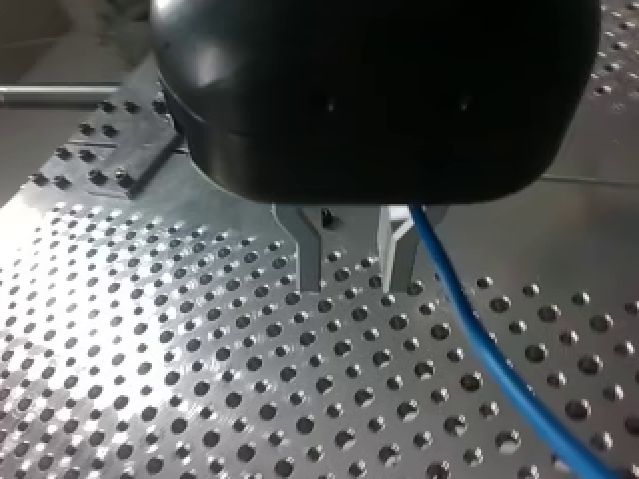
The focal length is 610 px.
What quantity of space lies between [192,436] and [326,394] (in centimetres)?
6.5

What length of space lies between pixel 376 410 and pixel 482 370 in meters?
0.046

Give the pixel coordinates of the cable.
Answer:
[494,368]

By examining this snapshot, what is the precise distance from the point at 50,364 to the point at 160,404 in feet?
0.285

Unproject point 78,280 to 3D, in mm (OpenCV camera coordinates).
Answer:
(-151, 26, 378)

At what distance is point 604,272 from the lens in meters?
0.260

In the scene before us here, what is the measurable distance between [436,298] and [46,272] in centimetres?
26.0

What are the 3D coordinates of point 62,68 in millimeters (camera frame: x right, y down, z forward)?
(-1067, -709, 2533)

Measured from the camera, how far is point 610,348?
0.237 meters

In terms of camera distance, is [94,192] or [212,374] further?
[94,192]

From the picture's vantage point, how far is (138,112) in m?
0.504

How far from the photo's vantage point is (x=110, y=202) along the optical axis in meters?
0.426

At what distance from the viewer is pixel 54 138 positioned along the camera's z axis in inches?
84.81

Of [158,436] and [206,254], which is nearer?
[158,436]

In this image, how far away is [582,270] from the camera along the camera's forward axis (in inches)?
10.40

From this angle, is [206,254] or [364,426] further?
[206,254]

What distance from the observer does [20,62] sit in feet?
8.607

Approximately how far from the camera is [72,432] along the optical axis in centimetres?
29.7
